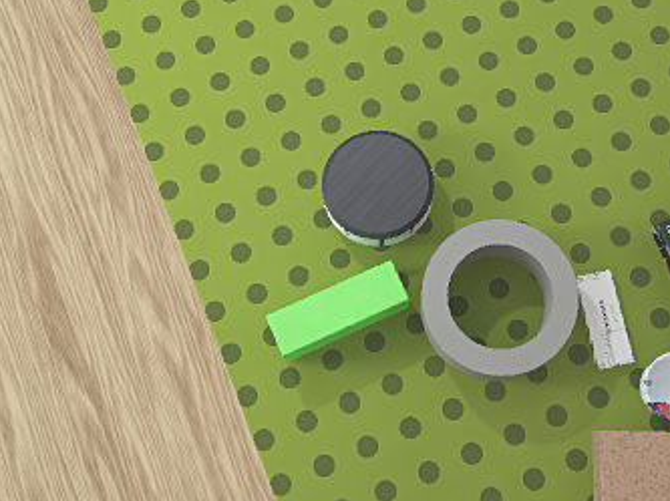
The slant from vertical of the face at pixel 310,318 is 90 degrees.
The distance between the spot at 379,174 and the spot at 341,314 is 11.0 cm.
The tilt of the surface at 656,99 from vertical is 90 degrees.
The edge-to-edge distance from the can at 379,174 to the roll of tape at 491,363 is 2.6 cm.
